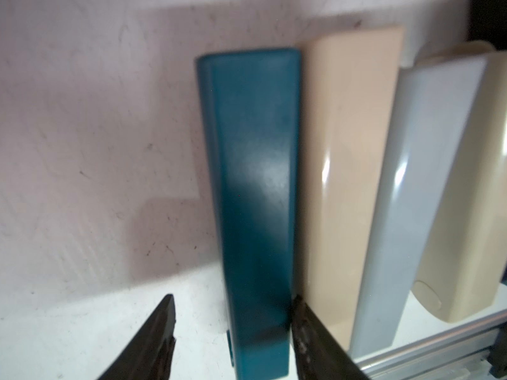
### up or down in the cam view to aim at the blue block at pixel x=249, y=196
It's up.

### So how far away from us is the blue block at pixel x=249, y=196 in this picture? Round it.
6 centimetres.

